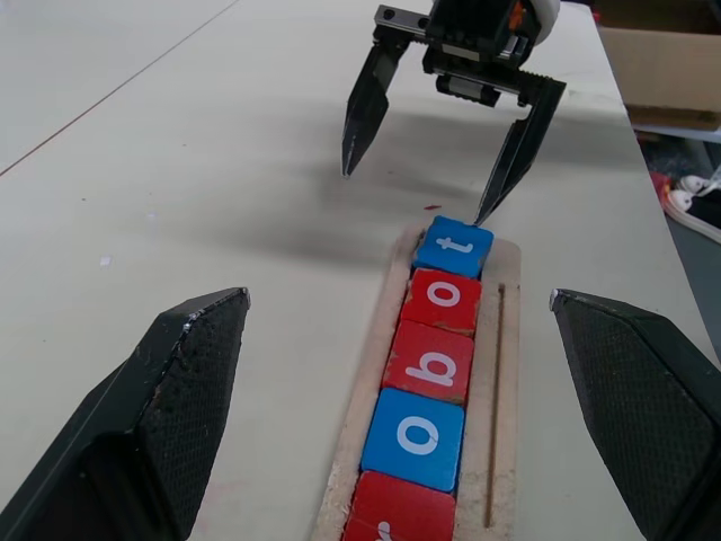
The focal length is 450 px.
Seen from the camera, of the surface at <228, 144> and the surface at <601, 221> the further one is the surface at <228, 144>.
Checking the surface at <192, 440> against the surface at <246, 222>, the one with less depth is the surface at <192, 440>.
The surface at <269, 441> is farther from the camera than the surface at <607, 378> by 7 cm.
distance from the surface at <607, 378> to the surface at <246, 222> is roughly 19 cm
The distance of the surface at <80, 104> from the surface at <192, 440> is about 33 cm.
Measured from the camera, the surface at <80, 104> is 32 cm away.
